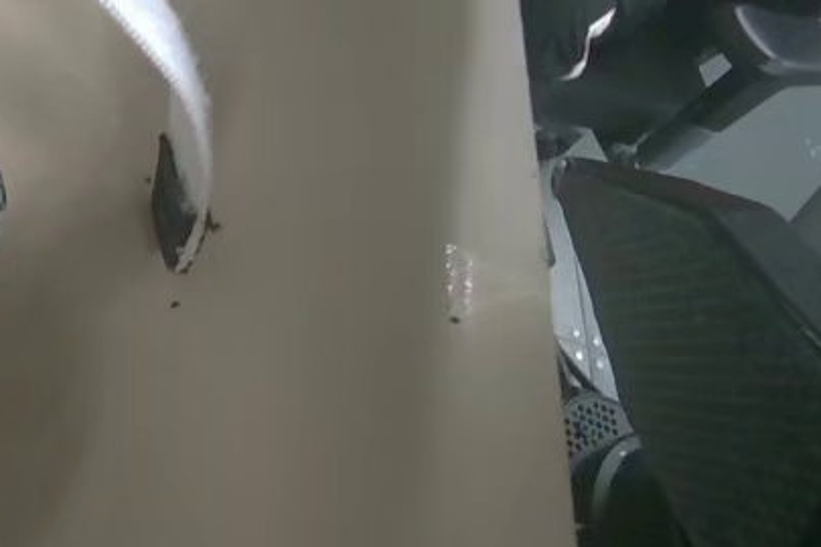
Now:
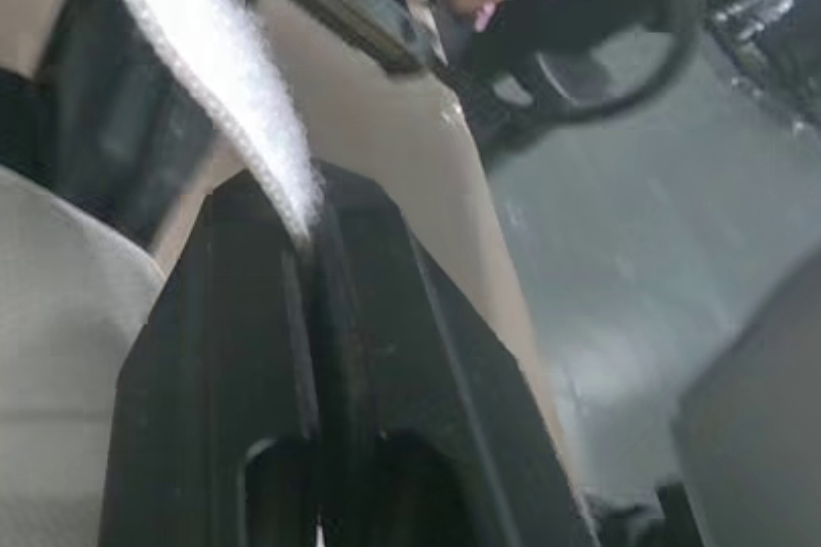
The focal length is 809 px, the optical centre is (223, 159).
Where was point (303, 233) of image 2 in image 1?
moved
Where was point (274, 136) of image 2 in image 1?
moved
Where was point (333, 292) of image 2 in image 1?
on the gripper
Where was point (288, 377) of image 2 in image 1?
on the gripper
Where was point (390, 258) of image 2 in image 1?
on the gripper
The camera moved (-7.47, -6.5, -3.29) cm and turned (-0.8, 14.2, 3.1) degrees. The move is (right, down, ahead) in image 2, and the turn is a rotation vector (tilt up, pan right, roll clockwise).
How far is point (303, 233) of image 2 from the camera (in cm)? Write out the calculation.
Match in image 1: it moved, so can't triangulate
Depth by eye ≈ 7.3 cm
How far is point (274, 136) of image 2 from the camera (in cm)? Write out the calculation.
Match in image 1: it moved, so can't triangulate
Depth by eye ≈ 7.7 cm
